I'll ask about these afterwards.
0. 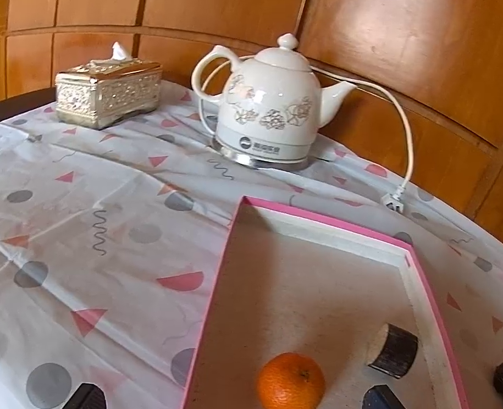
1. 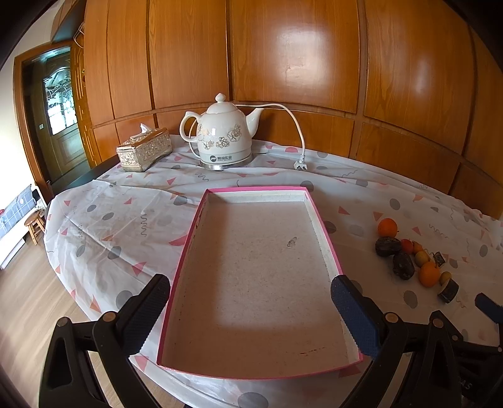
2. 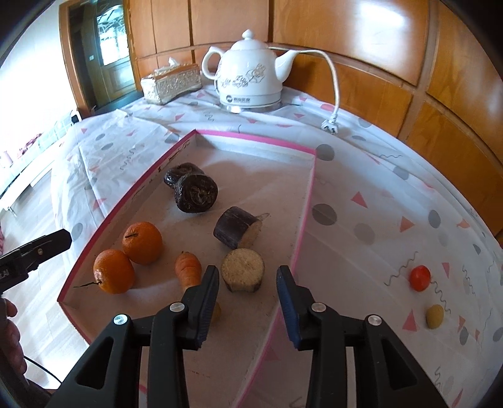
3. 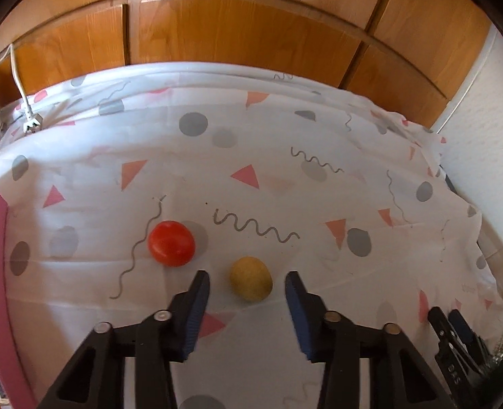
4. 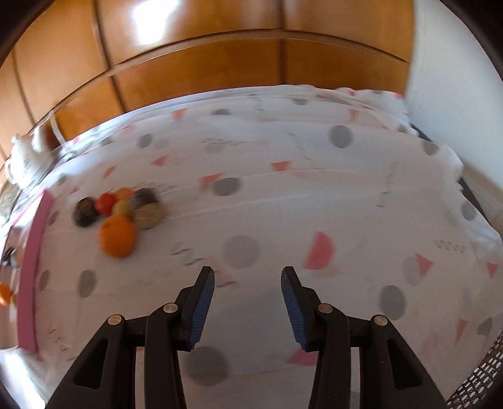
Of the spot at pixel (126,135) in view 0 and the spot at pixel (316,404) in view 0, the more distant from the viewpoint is the spot at pixel (126,135) in view 0.
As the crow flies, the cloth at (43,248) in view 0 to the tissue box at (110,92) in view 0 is 34cm.
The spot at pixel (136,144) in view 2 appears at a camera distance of 32cm.
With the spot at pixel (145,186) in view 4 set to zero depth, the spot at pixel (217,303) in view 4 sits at -9cm.
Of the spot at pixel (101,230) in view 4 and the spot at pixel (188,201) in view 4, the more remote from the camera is the spot at pixel (188,201) in view 4.
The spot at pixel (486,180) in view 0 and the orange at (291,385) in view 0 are 51cm apart.
